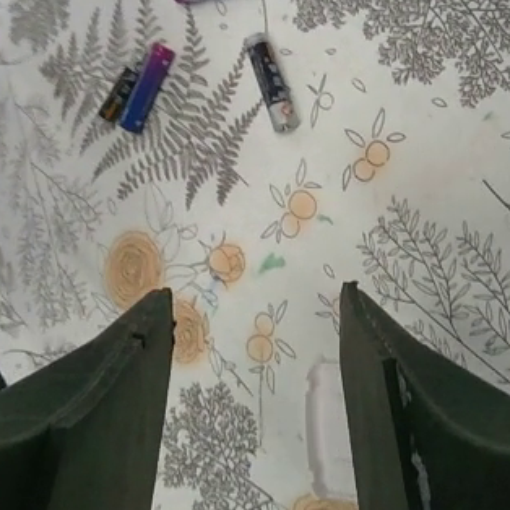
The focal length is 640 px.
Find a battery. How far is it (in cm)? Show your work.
Position in the image: (259, 51)
Edges: (254, 34), (289, 131)
Size in the image = √((289 - 254)² + (131 - 34)²) = 103 px
Real size ≈ 4.3 cm
Depth = focal length · real size / size in the image = 640 · 4.3 / 103 = 26.7 cm
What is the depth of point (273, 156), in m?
0.261
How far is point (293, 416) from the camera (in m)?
0.249
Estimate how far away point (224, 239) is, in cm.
27.4
